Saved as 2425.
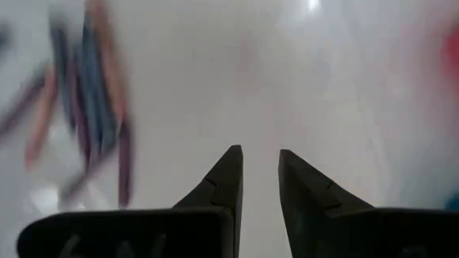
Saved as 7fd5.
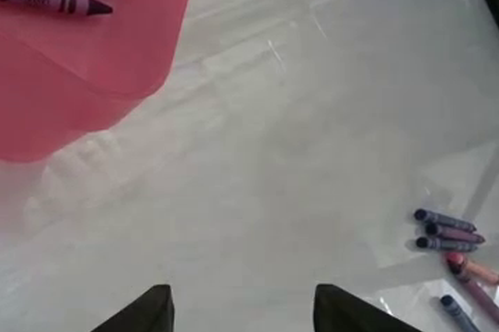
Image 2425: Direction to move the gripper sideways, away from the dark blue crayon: right.
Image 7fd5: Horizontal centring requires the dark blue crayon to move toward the left.
